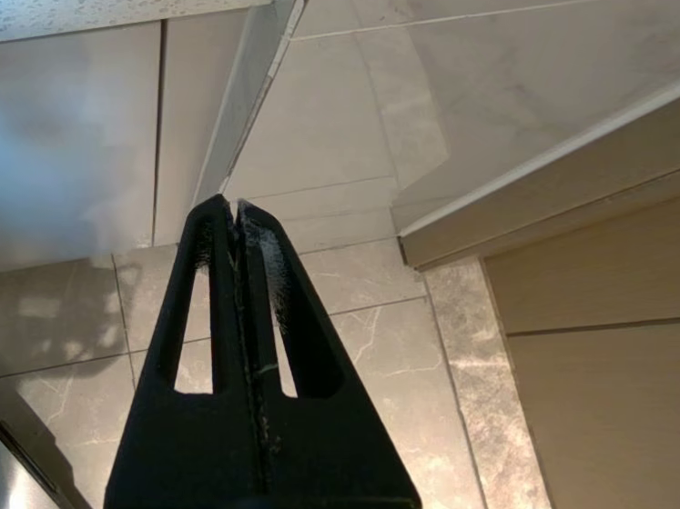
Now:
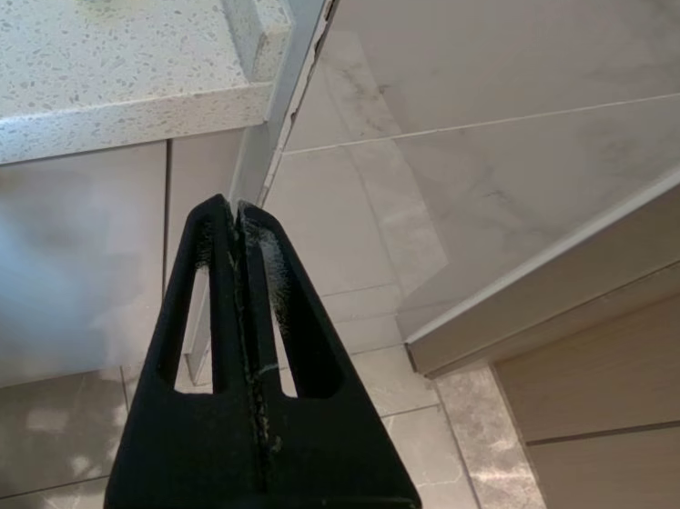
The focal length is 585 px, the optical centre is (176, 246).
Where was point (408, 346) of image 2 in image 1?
[400, 239]
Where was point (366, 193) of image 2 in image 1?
[377, 84]
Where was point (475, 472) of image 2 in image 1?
[454, 360]
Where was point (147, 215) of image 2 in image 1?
[139, 104]
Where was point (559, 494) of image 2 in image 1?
[531, 381]
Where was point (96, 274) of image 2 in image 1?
[84, 165]
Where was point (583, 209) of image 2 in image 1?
[604, 106]
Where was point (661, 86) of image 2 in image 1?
out of view
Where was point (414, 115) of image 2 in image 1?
out of view
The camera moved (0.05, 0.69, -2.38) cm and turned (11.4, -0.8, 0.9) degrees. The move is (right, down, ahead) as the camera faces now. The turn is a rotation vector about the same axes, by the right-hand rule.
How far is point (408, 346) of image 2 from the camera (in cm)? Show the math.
In image 1: (400, 239)
Lens distortion: small
Without the rotation = (400, 239) rotated by (-11.4, 0.8, -0.9) degrees = (414, 353)
Disparity in y = 353 − 346 = 7 px, too small to triangulate
Depth by eye ≈ 98.9 cm
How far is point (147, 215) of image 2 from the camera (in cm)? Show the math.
In image 1: (139, 104)
Lens distortion: small
Without the rotation = (139, 104) rotated by (-11.4, 0.8, -0.9) degrees = (147, 224)
Disparity in y = 224 − 215 = 9 px, too small to triangulate
Depth by eye ≈ 46.9 cm
